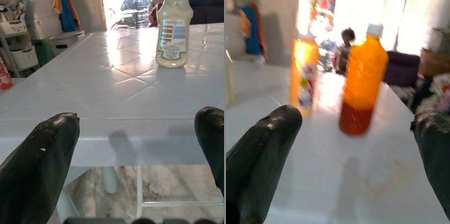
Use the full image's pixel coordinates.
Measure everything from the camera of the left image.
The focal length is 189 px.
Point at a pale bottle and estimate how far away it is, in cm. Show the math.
Position in the image: (173, 33)
Edges: (158, 33), (188, 34)
Apparent size = sqrt((188 - 158)^2 + (34 - 33)^2) = 30 px
Real size: about 5.2 cm
Depth = focal length * real size / apparent size = 189 * 5.2 / 30 = 32.8 cm
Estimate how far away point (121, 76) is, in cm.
34.4
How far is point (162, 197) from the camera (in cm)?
95.4
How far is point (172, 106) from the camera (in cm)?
23.9
